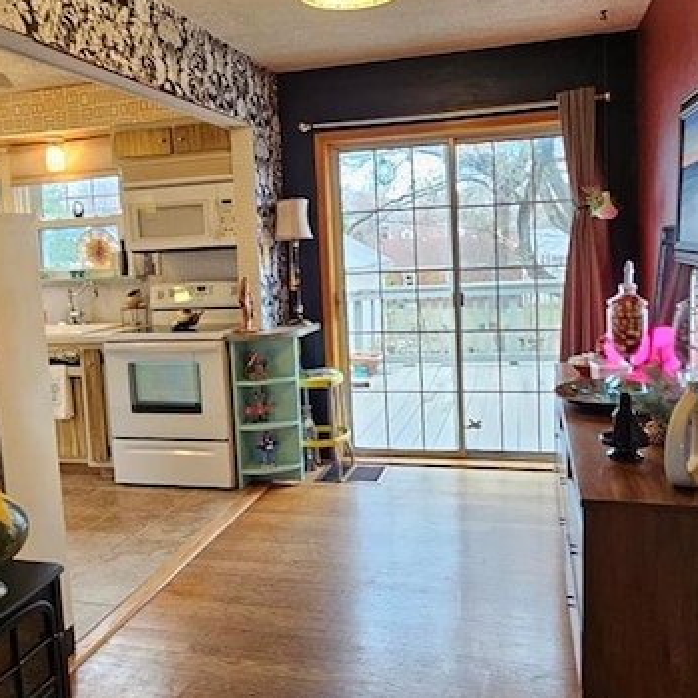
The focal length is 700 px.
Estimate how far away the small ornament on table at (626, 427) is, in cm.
214.8
